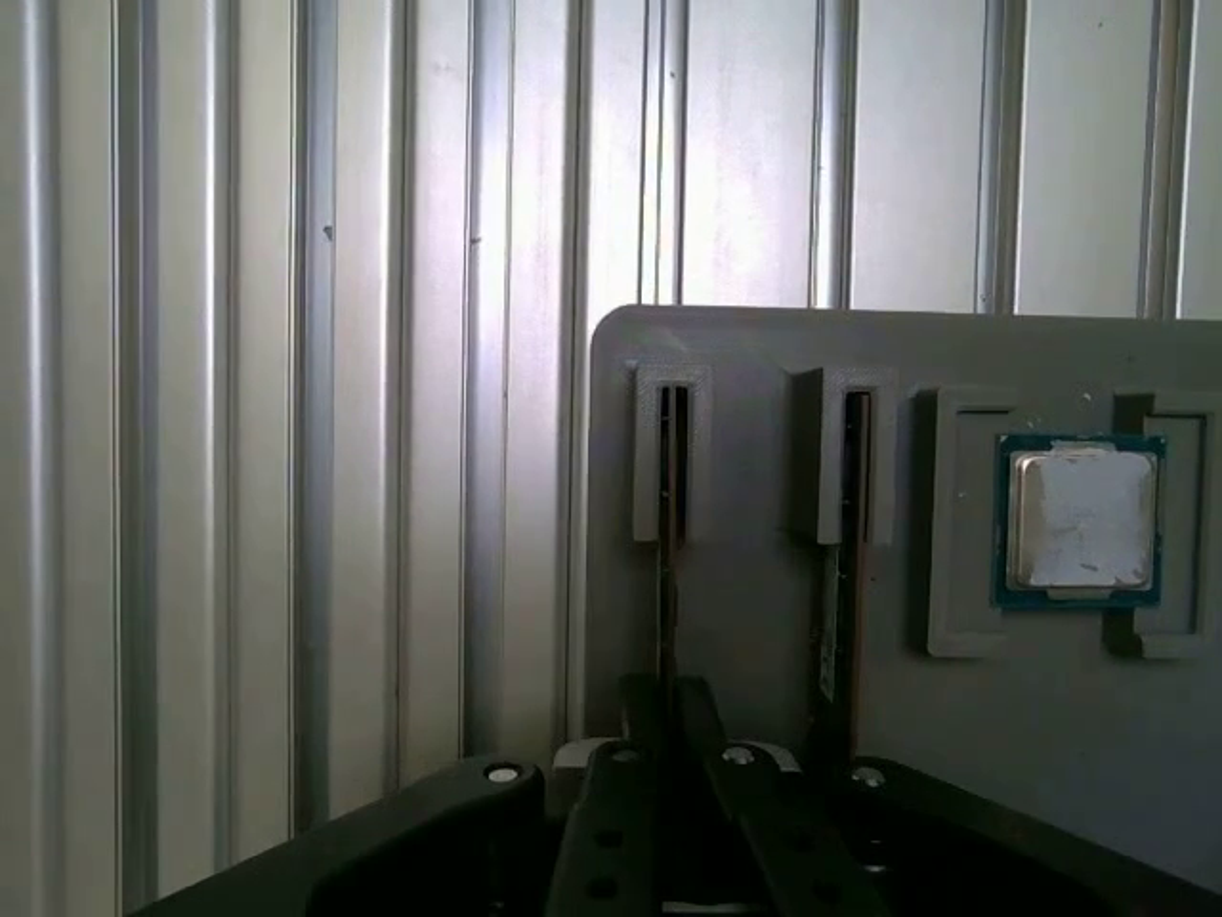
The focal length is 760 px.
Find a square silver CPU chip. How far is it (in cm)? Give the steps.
Position in the image: (1083, 497)
Endpoints: (1081, 442), (1081, 598)
Apparent size = 598 − 442 = 156 px
Real size ≈ 3.3 cm
Depth = focal length × real size ÷ apparent size = 760 × 3.3 ÷ 156 = 16.1 cm
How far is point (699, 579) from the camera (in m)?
0.164
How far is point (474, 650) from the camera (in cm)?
17.4
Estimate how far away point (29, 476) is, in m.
0.170
